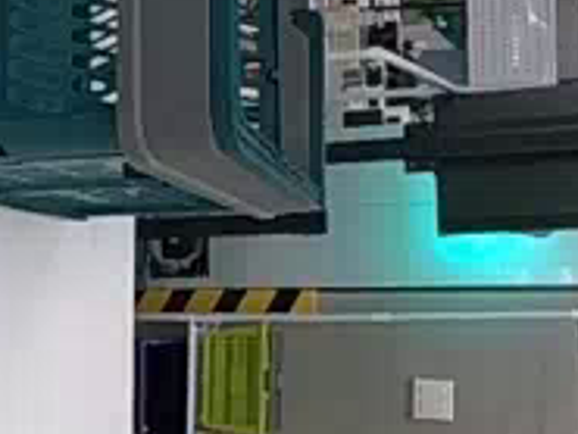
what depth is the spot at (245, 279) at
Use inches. About 95.8 inches.
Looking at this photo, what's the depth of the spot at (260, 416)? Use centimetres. Looks like 193.0 centimetres.
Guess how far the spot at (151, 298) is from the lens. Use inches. That's 95.3 inches.
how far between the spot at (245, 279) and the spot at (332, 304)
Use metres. I get 0.330 metres.
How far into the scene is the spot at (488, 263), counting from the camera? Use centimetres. That's 229.4 centimetres.
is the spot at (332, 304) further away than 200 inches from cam no
